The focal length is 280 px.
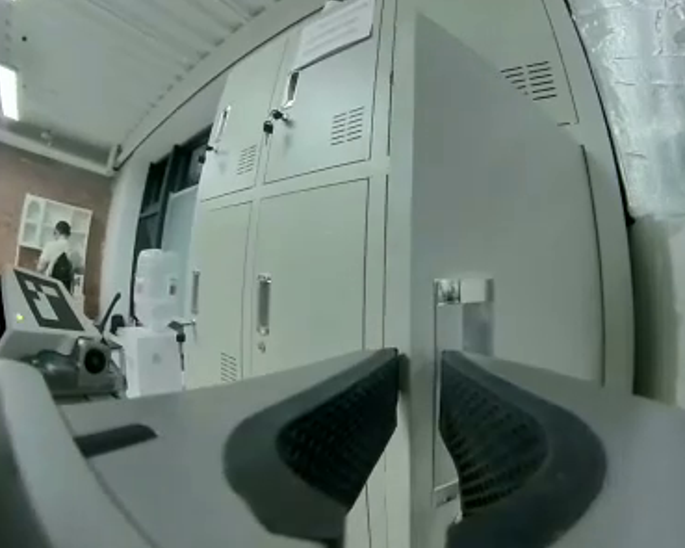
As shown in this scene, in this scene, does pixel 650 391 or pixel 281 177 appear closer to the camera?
pixel 650 391

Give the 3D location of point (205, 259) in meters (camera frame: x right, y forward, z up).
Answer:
(-0.339, 0.700, 0.028)

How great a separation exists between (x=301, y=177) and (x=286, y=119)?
15.8 cm

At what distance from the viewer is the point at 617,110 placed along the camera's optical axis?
0.182 meters

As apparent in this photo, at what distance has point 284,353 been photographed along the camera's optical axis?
0.498m

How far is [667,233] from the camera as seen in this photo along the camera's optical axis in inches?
5.42

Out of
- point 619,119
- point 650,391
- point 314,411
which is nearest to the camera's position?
point 314,411

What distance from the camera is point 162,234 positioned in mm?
3253

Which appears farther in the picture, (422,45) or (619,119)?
(619,119)

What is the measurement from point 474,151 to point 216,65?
8.536ft

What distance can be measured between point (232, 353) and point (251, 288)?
151 mm

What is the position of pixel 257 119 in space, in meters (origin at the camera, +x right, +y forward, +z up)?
(-0.220, 0.618, 0.353)

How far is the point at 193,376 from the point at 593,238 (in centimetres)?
87.0

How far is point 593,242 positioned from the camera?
204 mm

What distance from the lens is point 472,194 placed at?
4.79 inches

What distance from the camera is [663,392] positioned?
0.144 metres

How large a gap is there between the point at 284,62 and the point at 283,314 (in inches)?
22.84

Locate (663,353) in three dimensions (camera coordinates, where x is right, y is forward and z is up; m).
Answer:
(0.274, 0.149, -0.092)

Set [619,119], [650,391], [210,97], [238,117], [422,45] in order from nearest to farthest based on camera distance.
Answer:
[422,45], [650,391], [619,119], [238,117], [210,97]

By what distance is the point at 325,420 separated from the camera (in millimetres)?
79

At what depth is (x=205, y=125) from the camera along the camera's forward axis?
2397 millimetres

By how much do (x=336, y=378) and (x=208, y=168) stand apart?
32.19 inches

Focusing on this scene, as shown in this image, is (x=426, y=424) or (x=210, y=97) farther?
(x=210, y=97)
